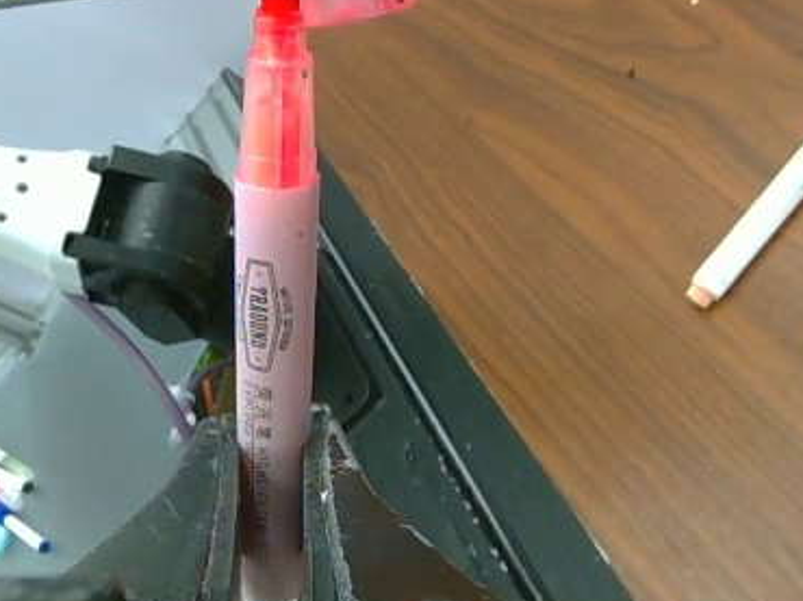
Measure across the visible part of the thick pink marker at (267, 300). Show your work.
Actual size ≈ 1.0 cm
Opposite edges: (237, 300), (313, 300)
Size in the image = 313 - 237 = 76 px
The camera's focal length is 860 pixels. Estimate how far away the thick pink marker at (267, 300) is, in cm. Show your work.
Distance from the camera = focal length * actual size / size in the image = 860 * 1.0 / 76 = 11.3 cm
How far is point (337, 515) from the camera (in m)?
0.098
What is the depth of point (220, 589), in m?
0.077
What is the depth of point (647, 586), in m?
0.320
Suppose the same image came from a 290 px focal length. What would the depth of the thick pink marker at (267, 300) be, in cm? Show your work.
Distance from the camera = focal length * actual size / size in the image = 290 * 1.0 / 76 = 3.8 cm
